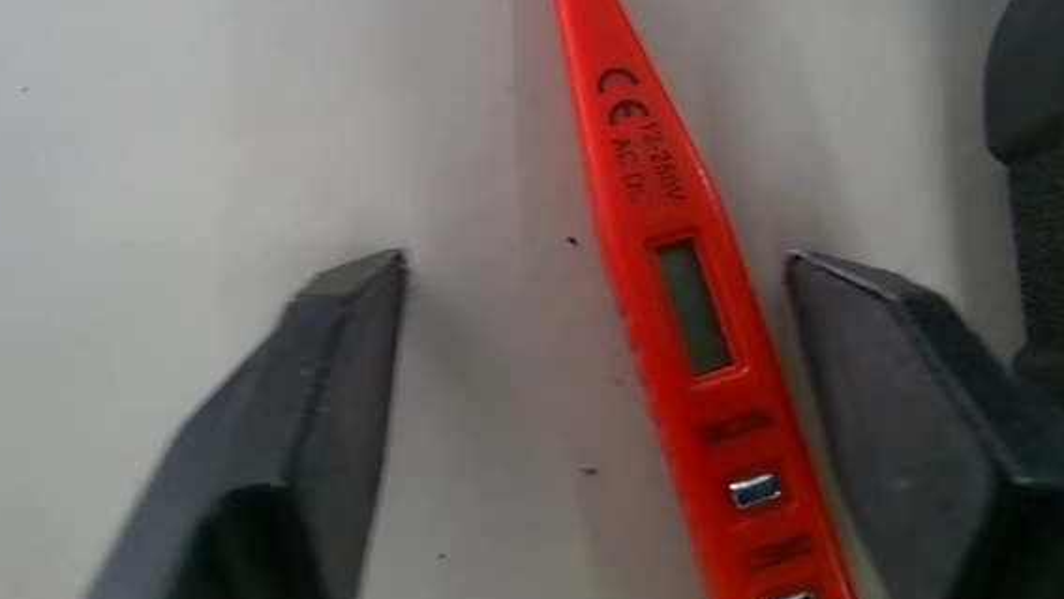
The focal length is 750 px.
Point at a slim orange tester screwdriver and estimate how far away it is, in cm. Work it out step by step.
Pixel: (768, 547)
Opposite edges: (607, 260), (727, 222)
Size in the image = sqrt((727 - 607)**2 + (260 - 222)**2) = 126 px
Physical size ~ 1.6 cm
Distance from the camera = focal length * physical size / size in the image = 750 * 1.6 / 126 = 9.5 cm
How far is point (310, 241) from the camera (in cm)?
10.4
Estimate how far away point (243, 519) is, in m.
0.061
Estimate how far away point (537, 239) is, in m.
0.105
